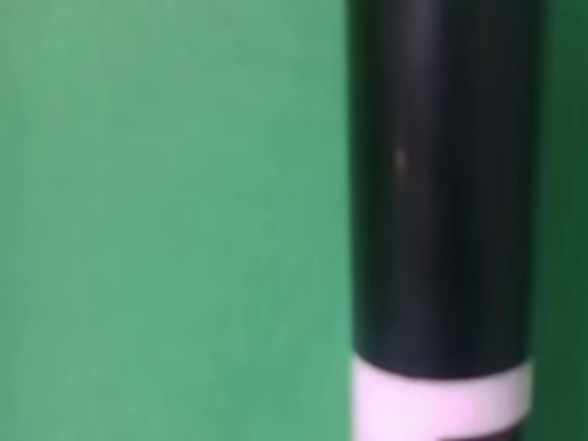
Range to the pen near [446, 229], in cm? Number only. 9.7
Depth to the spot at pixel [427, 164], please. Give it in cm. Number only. 9.6
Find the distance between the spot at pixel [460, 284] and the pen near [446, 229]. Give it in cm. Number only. 0.5
